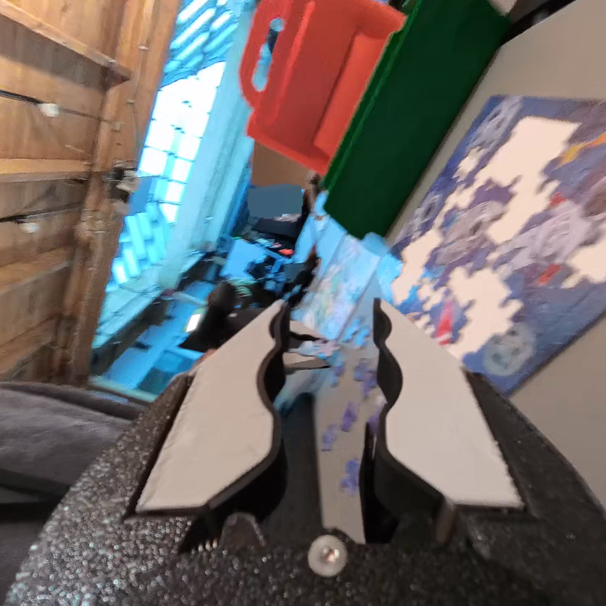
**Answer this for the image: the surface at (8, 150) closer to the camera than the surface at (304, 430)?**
No.

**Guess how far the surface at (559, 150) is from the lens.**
218 millimeters.

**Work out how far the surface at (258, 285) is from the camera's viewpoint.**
4673 millimeters.

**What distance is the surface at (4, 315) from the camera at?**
4422 millimeters.

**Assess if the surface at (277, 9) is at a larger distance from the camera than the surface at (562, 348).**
Yes.

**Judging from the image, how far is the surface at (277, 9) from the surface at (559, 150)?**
637 millimeters.

